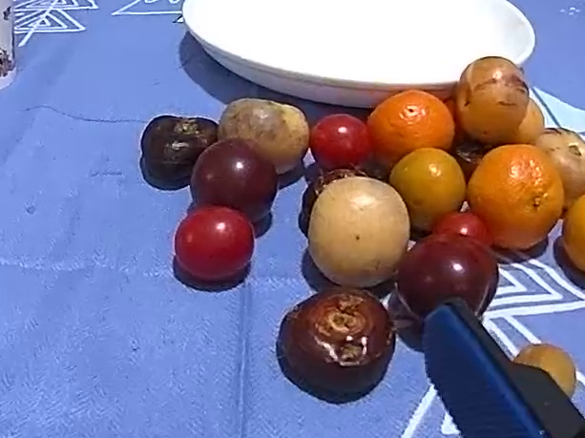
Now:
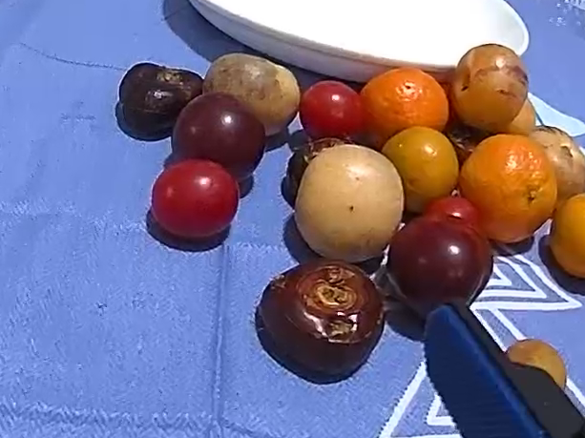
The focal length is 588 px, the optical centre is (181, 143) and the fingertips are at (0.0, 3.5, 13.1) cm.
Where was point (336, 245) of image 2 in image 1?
[347, 273]
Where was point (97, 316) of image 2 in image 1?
[132, 358]
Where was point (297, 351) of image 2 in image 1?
[313, 375]
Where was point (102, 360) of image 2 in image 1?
[137, 397]
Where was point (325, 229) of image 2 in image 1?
[336, 258]
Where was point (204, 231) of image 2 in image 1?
[225, 272]
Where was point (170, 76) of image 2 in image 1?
[187, 126]
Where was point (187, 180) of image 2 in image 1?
[205, 226]
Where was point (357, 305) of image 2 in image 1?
[366, 328]
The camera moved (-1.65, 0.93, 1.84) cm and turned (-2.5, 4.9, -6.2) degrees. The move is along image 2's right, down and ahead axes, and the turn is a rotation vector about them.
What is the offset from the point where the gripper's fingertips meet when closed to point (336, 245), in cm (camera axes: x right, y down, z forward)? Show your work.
Match in image 1: (347, 273)
Lens distortion: small
Without the rotation = (347, 273) rotated by (2.5, -4.9, 6.2) degrees = (280, 258)
Shift in x = 280 - 336 = -56 px
Pixels from centre = 280 - 181 = 99 px
Depth = (focal length × move right - pixels from centre × move ahead) / shift = (588 × (-1.65) - 99 × 1.84) / (-56) = (-970.2 - 182.16) / (-56) = -1152.36 / (-56) = 20.6 cm
Right of the camera ≈ 5.6 cm
Down from the camera ≈ 3.7 cm
Offset = (right, down, depth) - fingertips = (5.6, 3.7, 20.6) - (0.0, 3.5, 13.1) = (5.6, 0.2, 7.5) cm
Would the fingertips close on that exact spot? no
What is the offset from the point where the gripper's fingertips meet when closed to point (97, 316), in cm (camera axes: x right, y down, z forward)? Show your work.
Match in image 1: (132, 358)
Lens distortion: small
Without the rotation = (132, 358) rotated by (2.5, -4.9, 6.2) degrees = (60, 323)
Shift in x = 60 - 97 = -37 px
Pixels from centre = 60 - 181 = -121 px
Depth = (focal length × move right - pixels from centre × move ahead) / shift = (588 × (-1.65) - (-121) × 1.84) / (-37) = (-970.2 - (-222.64)) / (-37) = -747.56 / (-37) = 20.2 cm
Right of the camera ≈ -3.0 cm
Down from the camera ≈ 6.2 cm
Offset = (right, down, depth) - fingertips = (-3.0, 6.2, 20.2) - (0.0, 3.5, 13.1) = (-3.0, 2.7, 7.1) cm
Would the fingertips close on that exact spot? no
